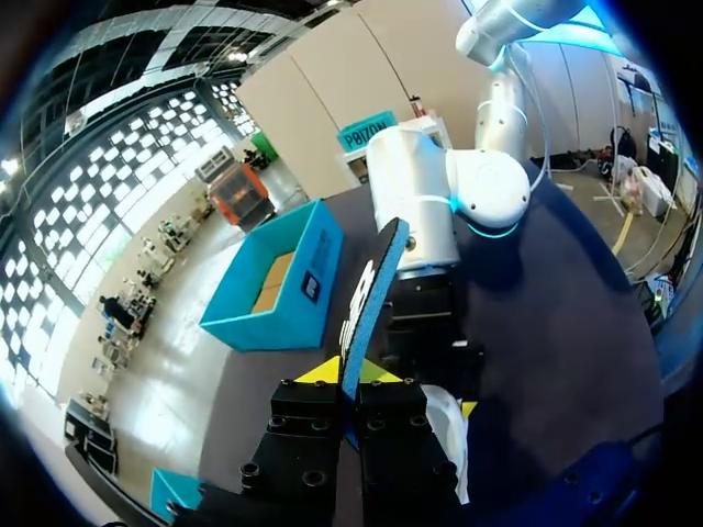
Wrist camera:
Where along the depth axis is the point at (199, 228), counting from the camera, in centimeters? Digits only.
699.0
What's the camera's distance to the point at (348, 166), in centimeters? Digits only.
159.7
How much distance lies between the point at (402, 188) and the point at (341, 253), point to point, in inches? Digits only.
16.0
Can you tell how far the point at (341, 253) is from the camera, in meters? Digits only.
0.641
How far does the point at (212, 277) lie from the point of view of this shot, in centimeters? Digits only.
342.5
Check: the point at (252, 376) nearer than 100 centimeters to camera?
yes
